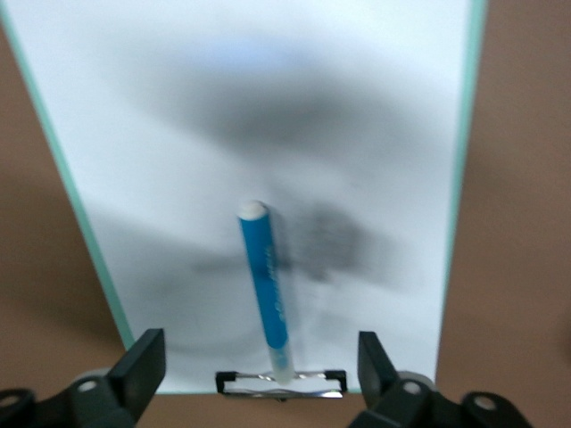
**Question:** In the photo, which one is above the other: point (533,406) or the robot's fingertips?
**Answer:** the robot's fingertips

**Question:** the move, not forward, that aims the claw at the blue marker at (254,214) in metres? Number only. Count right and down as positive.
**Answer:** (-0.007, -0.057)

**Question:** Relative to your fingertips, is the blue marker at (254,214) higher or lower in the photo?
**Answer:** higher

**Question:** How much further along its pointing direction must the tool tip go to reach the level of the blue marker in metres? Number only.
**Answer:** 0.034

